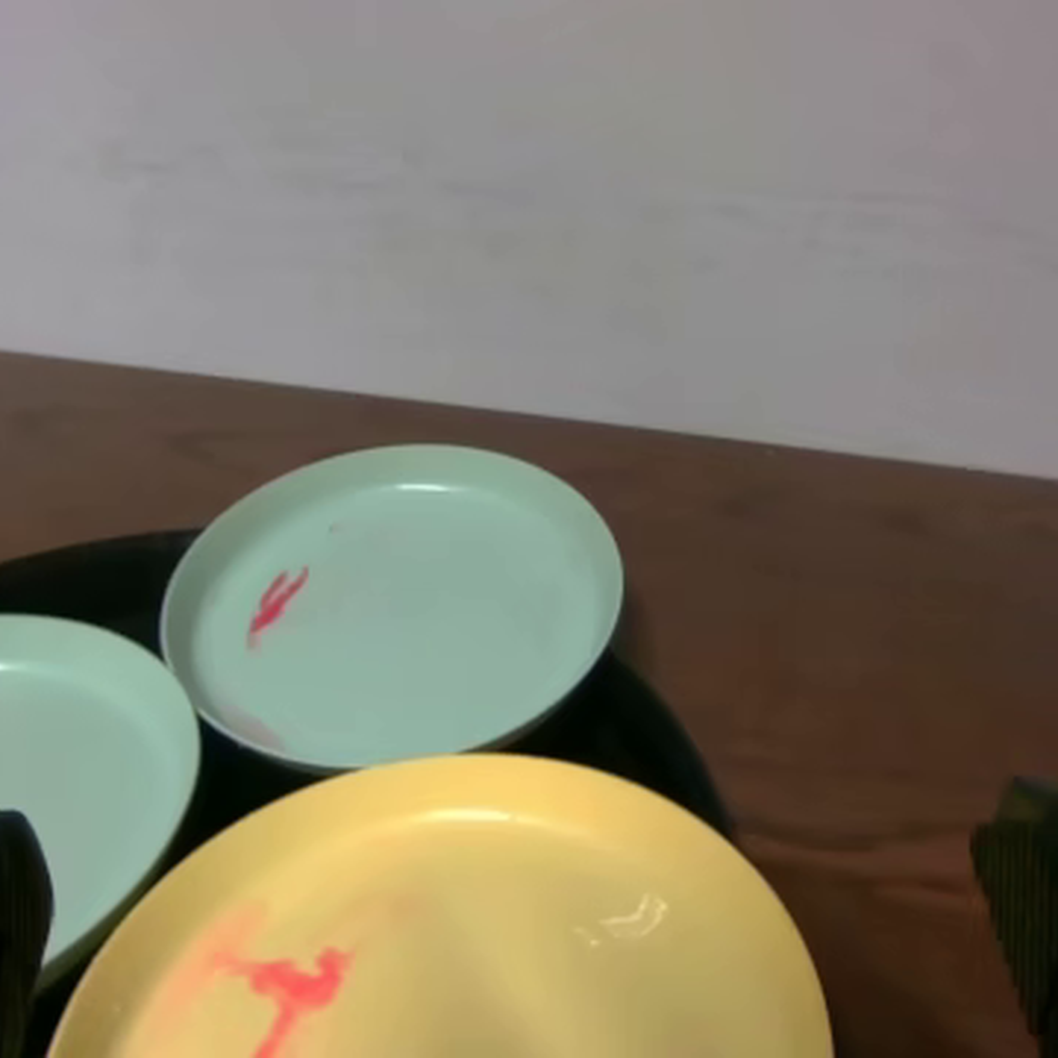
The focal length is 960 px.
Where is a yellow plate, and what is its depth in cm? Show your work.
Position in the image: (468, 906)
Opposite edges: (139, 906), (780, 906)
Span in the image = 780 - 139 = 641 px
Actual span: about 17.3 cm
Depth = focal length * actual span / span in the image = 960 * 17.3 / 641 = 25.9 cm
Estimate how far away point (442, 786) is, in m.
0.298
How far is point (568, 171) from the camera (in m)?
0.544
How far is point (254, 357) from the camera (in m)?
0.653
